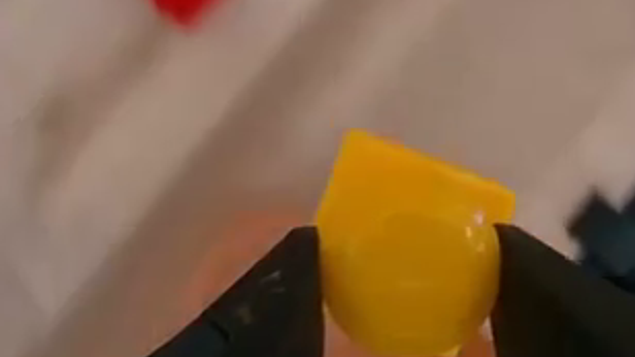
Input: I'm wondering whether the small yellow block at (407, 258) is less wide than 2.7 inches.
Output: Yes
